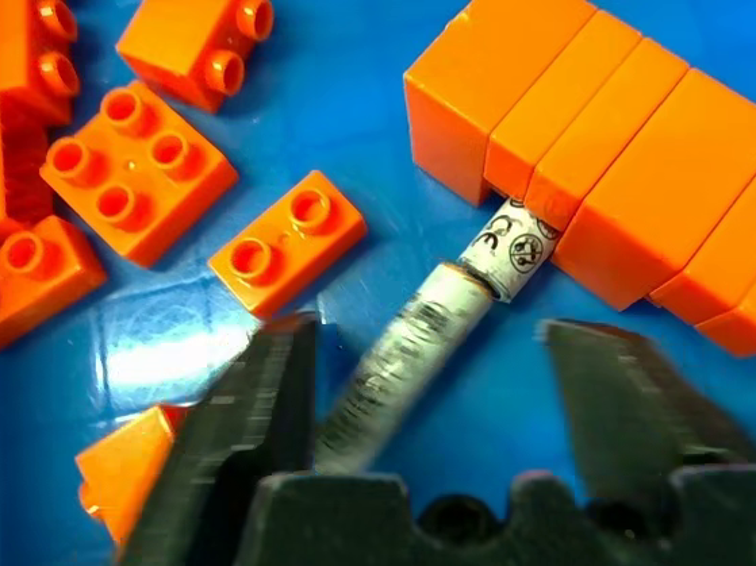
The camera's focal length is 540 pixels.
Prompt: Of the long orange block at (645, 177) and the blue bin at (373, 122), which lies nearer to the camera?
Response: the long orange block

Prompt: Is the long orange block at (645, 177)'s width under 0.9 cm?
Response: no

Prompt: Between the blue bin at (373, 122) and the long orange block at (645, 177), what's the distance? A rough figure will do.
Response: around 0.07 m

